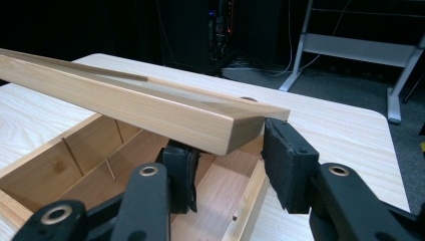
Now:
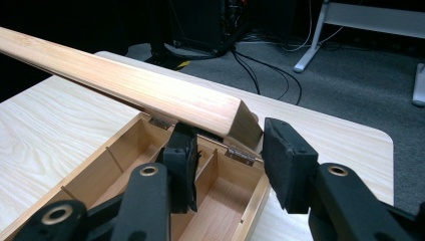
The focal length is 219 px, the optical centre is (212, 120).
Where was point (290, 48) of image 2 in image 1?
[273, 74]
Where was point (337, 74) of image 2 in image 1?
[318, 96]
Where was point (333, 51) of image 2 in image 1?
[312, 77]
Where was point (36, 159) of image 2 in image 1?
[24, 136]
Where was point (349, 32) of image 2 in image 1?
[325, 62]
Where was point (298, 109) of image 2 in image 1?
[294, 96]
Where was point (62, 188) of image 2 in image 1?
[62, 140]
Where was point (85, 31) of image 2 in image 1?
[76, 49]
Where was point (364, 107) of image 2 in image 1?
hidden
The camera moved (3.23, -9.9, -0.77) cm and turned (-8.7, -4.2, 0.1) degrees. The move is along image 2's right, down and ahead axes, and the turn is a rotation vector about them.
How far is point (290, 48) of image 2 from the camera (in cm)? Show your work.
In image 1: (273, 74)
Lens distortion: small
Without the rotation = (273, 74) rotated by (8.7, 4.2, -0.1) degrees = (294, 36)
Disparity in y = 36 - 48 = -12 px
Pixels from centre = 36 - 120 = -84 px
Depth = (focal length * move down - pixels from centre * move ahead) / disparity = (219 * (-9.9) - (-84) * (-0.77)) / (-12) = (-2168.1 - 64.68) / (-12) = -2232.78 / (-12) = 186.1 cm
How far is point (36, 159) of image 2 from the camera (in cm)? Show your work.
In image 1: (24, 136)
Lens distortion: small
Without the rotation = (24, 136) rotated by (8.7, 4.2, -0.1) degrees = (50, 103)
Disparity in y = 103 - 159 = -56 px
Pixels from centre = 103 - 120 = -17 px
Depth = (focal length * move down - pixels from centre * move ahead) / disparity = (219 * (-9.9) - (-17) * (-0.77)) / (-56) = (-2168.1 - 13.09) / (-56) = -2181.19 / (-56) = 38.9 cm
